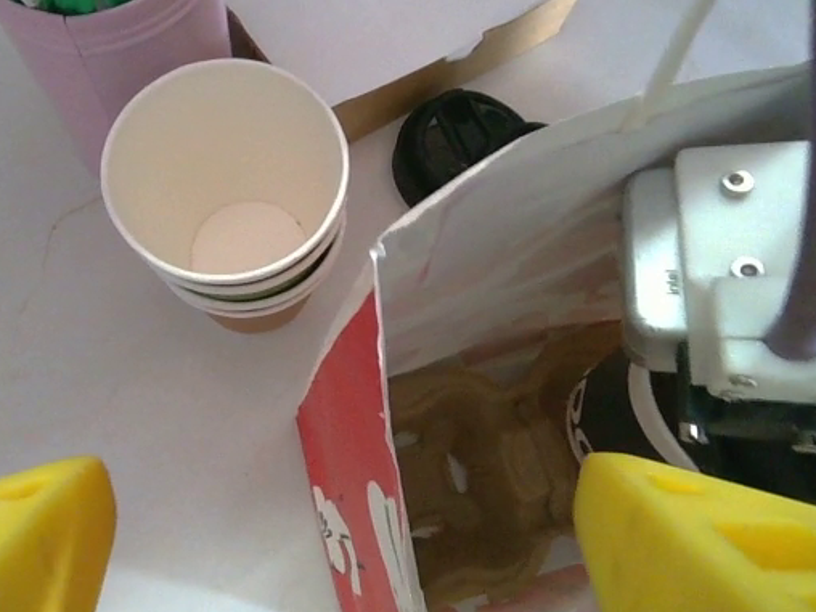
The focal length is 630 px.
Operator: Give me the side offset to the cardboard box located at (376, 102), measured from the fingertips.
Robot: Right by 2.1 centimeters
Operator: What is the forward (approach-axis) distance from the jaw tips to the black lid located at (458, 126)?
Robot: 30.3 centimeters
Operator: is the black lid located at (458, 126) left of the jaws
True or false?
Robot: False
